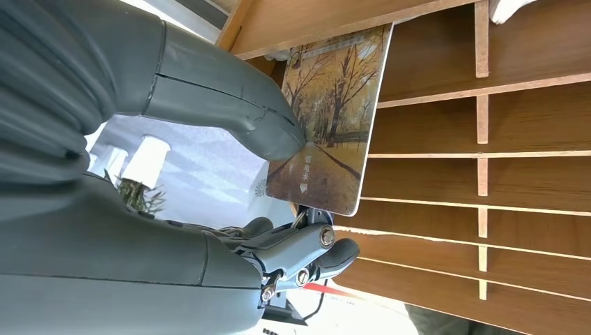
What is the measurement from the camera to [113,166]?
130.23 inches

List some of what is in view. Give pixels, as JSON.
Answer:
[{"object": "room key card", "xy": [327, 133]}]

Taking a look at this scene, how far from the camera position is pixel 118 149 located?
3377 mm
